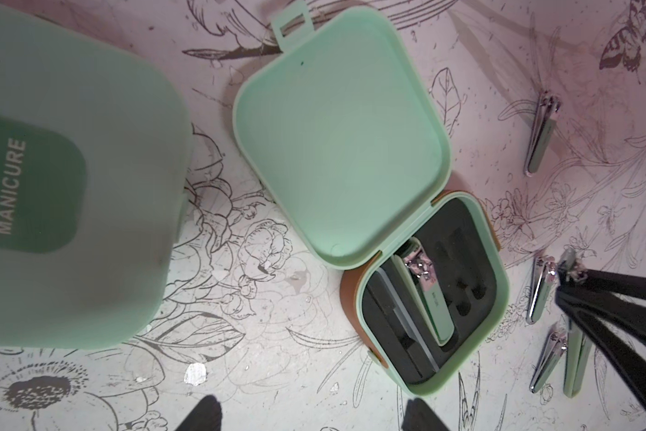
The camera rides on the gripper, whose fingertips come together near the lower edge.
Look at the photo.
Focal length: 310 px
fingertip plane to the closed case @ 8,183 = 4 cm
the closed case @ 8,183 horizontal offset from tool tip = Left by 10 cm
